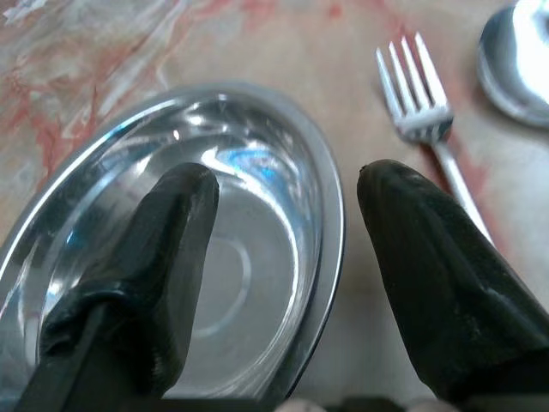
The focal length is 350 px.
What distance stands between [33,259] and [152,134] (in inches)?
3.03

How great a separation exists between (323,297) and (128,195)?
0.408ft

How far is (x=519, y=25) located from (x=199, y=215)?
0.139m

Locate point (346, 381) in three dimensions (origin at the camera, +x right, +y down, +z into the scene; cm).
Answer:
(2.1, 5.1, 9.7)

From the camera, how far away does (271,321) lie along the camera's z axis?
0.426ft

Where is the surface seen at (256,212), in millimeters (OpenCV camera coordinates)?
(-7, 6, 157)

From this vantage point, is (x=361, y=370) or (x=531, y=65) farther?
(x=531, y=65)

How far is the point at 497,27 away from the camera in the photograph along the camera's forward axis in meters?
0.136

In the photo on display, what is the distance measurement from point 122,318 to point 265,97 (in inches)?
3.85

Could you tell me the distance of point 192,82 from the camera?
24.8cm

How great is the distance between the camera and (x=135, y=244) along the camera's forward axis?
60 mm

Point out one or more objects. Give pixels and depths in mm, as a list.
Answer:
- fork [429, 129]: 143 mm
- spoon [519, 60]: 128 mm

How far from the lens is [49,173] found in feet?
0.874

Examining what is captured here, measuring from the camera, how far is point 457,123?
0.142 m

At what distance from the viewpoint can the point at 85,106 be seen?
0.985 feet

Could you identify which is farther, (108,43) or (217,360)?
(108,43)

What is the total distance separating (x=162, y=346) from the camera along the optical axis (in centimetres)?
6.0

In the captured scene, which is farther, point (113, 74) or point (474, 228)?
point (113, 74)
